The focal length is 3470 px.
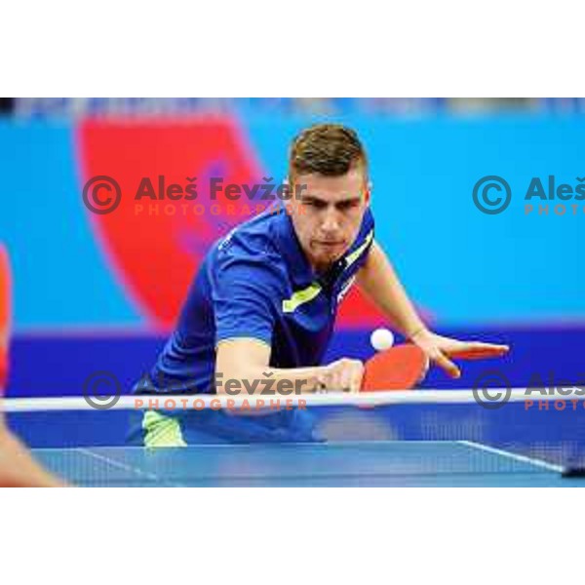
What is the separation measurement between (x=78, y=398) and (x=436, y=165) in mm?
1616

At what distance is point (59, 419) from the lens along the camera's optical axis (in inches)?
521

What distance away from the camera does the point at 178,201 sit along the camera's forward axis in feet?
42.7

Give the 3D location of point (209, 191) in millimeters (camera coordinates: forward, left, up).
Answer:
(13039, 313, 379)

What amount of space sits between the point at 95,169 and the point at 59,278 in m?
0.43

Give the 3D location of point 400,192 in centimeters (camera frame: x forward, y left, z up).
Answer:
(1317, -41, 38)

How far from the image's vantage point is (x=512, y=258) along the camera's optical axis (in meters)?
13.2

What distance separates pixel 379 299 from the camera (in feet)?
43.5

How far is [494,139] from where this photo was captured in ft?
43.1

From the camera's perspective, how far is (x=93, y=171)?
13.0m

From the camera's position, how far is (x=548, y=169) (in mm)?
13227

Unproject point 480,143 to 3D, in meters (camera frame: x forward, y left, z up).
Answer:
(13.14, -0.71, 0.56)

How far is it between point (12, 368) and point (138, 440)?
2.20 feet

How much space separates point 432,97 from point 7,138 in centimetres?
160

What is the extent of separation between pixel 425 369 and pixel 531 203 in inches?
30.0

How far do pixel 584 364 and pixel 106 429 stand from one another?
73.0 inches

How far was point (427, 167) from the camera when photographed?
43.2 feet

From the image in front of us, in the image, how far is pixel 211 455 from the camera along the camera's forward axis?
43.4ft
